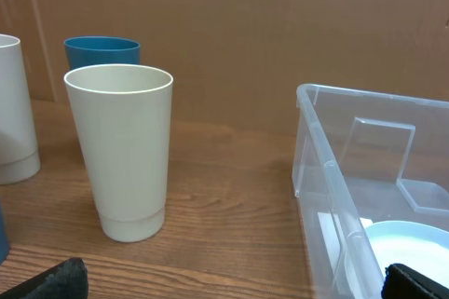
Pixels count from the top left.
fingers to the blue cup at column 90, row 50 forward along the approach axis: 0.295 m.
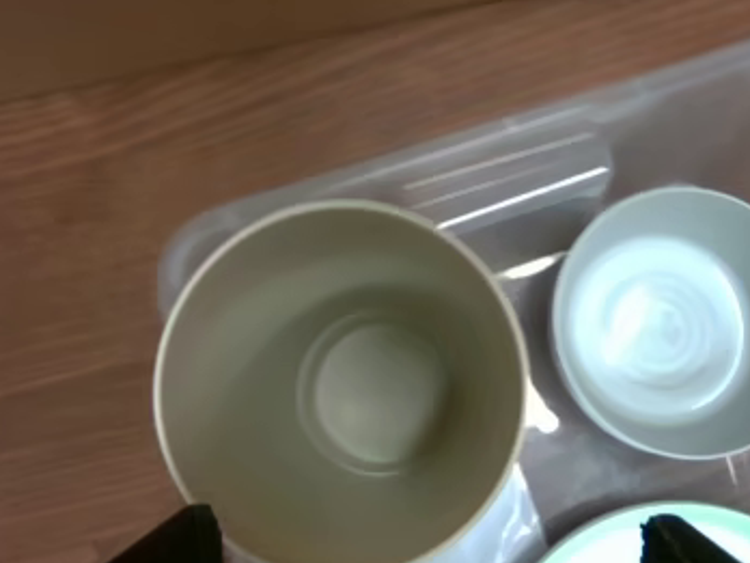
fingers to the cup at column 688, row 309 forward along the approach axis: 0.243 m.
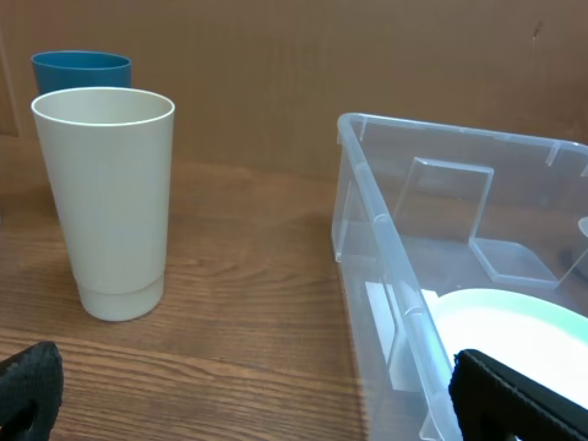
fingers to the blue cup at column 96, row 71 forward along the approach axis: 0.300 m.
